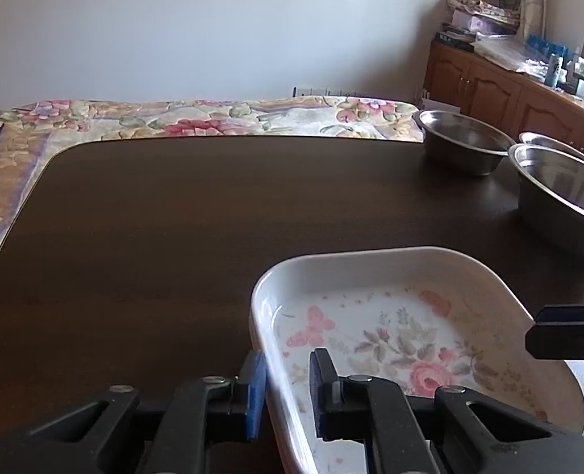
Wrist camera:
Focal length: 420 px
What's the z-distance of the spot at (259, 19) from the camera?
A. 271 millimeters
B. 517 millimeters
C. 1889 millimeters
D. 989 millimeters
C
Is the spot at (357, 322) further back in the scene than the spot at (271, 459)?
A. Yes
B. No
A
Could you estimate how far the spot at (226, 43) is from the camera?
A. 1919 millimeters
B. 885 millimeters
A
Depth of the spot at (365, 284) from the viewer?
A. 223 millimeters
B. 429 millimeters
A
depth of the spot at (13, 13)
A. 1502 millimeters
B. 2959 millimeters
A
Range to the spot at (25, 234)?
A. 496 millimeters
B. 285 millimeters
B
